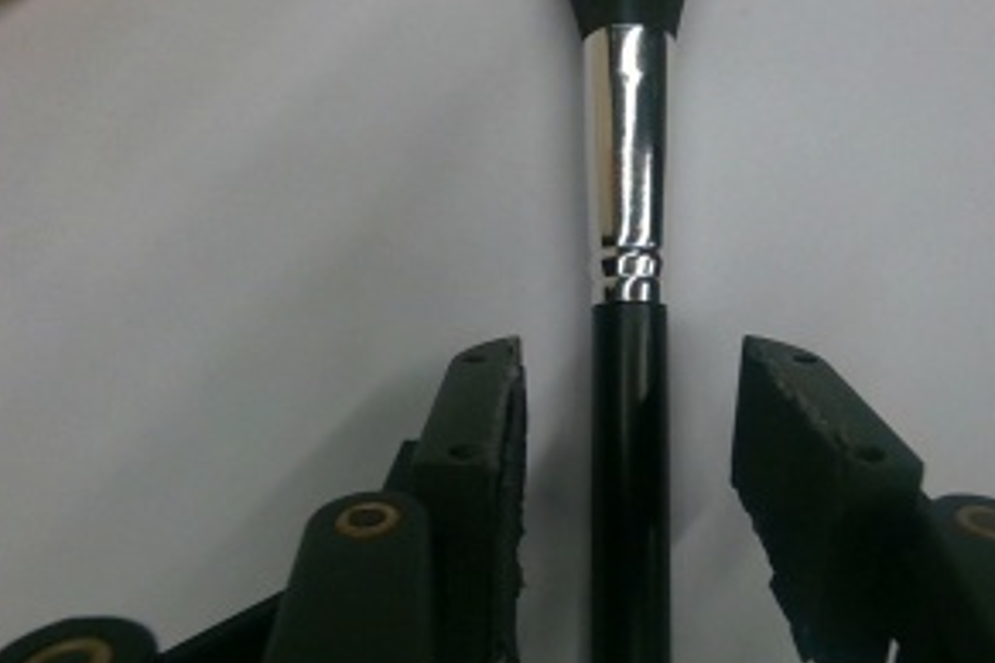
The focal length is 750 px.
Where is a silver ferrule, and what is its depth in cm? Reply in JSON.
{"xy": [624, 49], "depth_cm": 11.2}
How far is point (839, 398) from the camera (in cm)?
8.3
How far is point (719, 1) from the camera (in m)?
0.14
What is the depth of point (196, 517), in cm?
11.9
